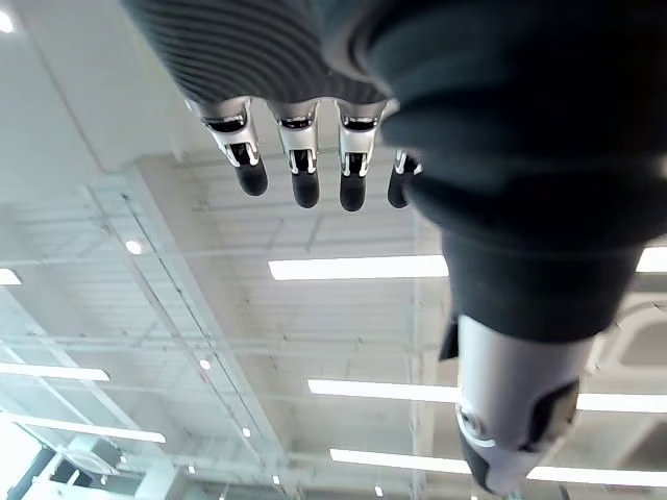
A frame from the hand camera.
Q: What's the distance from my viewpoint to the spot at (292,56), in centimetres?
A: Approx. 6.4 centimetres
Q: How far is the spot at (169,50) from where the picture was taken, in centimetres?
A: Approx. 6.5 centimetres
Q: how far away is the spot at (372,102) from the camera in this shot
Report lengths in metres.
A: Approx. 0.091 metres
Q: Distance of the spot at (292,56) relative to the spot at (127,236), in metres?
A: Approx. 2.426 metres
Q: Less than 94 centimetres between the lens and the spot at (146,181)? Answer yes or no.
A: No
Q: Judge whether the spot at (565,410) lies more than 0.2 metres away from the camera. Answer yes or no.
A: No
